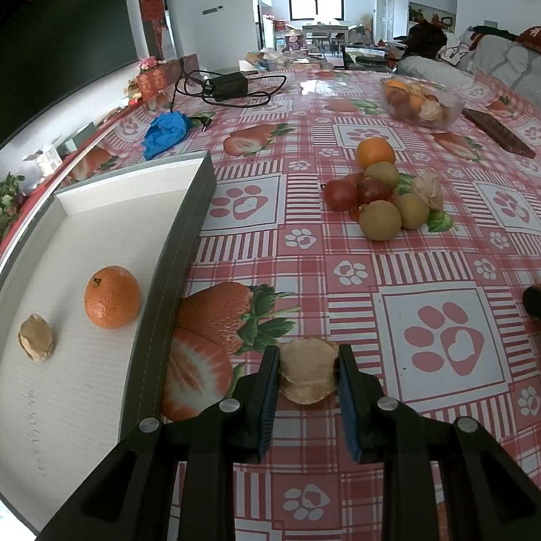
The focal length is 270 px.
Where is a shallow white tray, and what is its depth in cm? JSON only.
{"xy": [182, 233], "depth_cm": 14.5}
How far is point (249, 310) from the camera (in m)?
0.144
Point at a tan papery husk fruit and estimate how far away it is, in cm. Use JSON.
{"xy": [308, 373], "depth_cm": 10.3}
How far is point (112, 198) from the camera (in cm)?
20.7
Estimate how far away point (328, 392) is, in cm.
10.7
